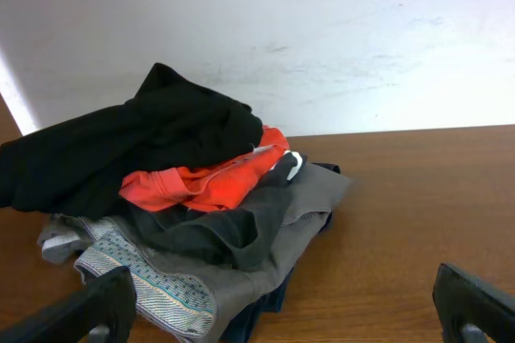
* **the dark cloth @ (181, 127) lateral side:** left
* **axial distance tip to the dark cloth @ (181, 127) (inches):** 7.7
